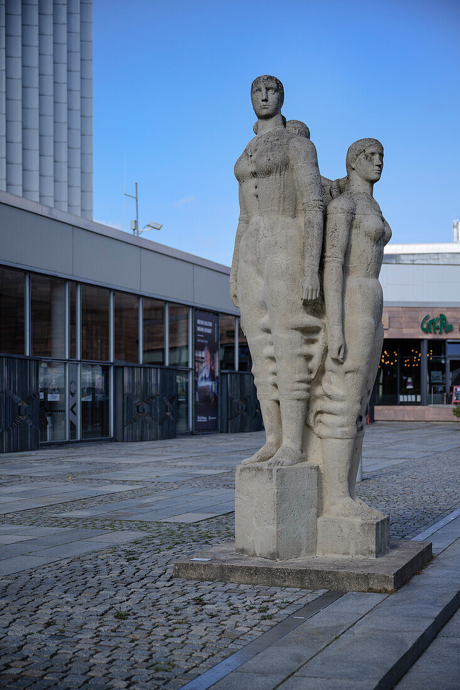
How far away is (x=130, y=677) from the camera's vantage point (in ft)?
12.0

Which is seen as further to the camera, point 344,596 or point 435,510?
point 435,510

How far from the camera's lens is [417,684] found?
3684 millimetres

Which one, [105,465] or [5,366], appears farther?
[5,366]

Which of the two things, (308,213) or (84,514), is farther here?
(84,514)

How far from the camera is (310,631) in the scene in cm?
425

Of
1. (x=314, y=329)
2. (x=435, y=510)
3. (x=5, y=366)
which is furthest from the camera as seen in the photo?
(x=5, y=366)

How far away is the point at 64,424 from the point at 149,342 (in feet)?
15.3

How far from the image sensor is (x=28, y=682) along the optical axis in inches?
142

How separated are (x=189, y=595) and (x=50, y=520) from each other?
3.68m

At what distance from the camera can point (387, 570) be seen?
5.27 m

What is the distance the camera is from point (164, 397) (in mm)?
23719

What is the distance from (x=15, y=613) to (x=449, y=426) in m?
30.1

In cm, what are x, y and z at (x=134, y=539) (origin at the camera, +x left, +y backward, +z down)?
(84, -730, 172)

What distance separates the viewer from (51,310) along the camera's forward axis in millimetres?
20188

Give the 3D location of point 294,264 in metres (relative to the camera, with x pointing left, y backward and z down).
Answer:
(-0.46, -5.91, -0.58)

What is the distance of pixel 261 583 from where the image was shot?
5.43 m

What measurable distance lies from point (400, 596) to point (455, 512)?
13.7ft

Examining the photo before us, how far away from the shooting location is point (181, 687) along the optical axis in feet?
11.5

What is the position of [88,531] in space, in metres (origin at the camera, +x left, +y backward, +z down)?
(1.33, -7.71, 1.75)

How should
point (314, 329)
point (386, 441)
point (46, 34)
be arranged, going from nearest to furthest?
1. point (314, 329)
2. point (386, 441)
3. point (46, 34)

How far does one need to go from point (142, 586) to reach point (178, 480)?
694 centimetres

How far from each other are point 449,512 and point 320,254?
4380 millimetres
